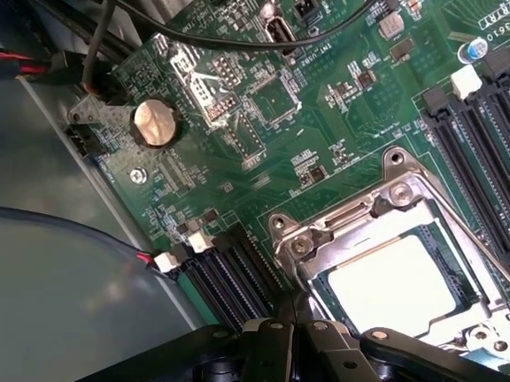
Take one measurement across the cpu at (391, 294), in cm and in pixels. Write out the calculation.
Physical span ≈ 4.2 cm
Endpoints: (349, 316), (438, 270)
Span in the image = √((438 − 349)² + (316 − 270)²) = 100 px
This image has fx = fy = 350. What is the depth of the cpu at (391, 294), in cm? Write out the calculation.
Distance = focal length × physical span / span in the image = 350 × 4.2 / 100 = 14.7 cm
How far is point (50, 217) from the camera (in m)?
0.13
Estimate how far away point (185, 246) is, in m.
0.15
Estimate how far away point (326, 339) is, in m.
0.10
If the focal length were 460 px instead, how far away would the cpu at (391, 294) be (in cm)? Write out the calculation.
Distance = focal length × physical span / span in the image = 460 × 4.2 / 100 = 19.3 cm
